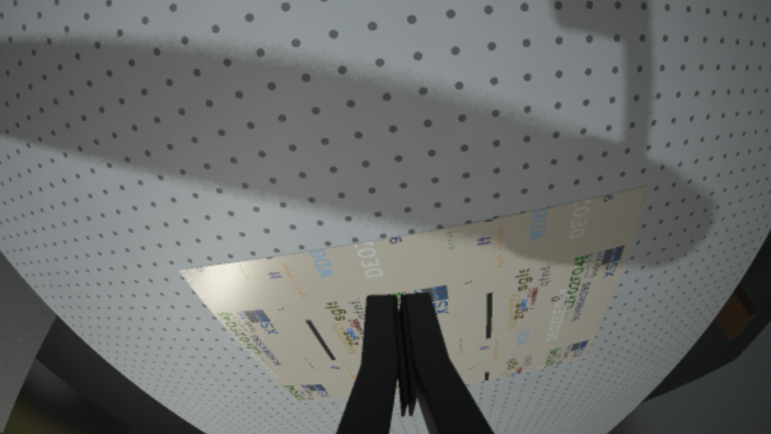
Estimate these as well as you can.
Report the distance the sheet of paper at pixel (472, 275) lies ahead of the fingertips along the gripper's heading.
7.7 cm more.

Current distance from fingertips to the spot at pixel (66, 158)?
Roughly 20.0 cm.

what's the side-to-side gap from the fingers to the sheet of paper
Close to 5.7 cm to the right.

